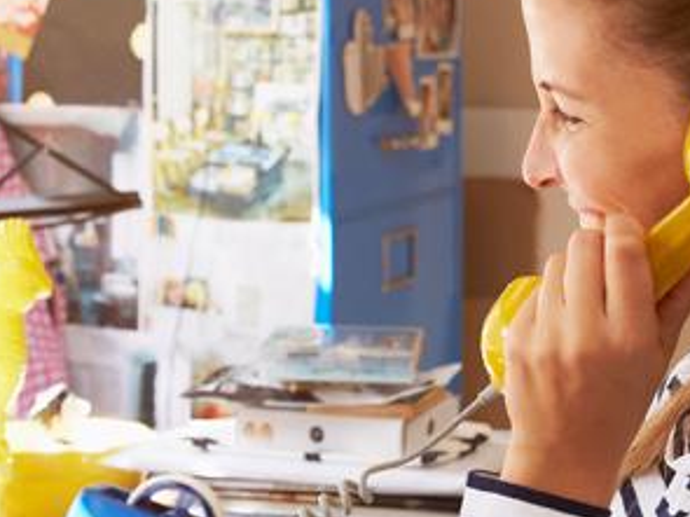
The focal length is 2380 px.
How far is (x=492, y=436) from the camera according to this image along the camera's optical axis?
2219 mm

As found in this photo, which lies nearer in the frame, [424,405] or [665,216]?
[665,216]

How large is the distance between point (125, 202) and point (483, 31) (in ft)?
2.76

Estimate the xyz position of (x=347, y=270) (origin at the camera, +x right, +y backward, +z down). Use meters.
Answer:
(0.00, -2.75, 0.01)

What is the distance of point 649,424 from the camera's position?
1428 mm

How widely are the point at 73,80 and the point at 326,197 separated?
1.13 ft

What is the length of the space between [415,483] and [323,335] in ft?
0.89

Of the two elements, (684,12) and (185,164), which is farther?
(185,164)

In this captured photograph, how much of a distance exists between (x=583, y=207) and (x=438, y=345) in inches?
70.3

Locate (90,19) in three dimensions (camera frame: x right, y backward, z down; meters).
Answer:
(-0.30, -2.80, -0.28)

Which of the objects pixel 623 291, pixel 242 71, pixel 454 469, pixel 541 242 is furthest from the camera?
pixel 541 242

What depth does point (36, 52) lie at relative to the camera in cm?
283

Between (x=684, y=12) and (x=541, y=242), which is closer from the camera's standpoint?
(x=684, y=12)

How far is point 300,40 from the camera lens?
2.70m

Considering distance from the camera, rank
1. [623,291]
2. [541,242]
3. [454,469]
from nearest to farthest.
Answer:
[623,291] < [454,469] < [541,242]

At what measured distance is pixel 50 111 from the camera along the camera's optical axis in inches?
111

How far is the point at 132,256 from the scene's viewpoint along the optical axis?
2807mm

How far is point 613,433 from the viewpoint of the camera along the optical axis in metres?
1.23

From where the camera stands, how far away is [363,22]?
2.76 m

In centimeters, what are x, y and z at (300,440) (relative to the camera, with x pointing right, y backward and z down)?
(-4, -212, 16)

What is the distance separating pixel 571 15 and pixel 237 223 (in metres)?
1.53

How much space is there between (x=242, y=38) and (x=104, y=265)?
323 mm

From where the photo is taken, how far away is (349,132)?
2739 millimetres
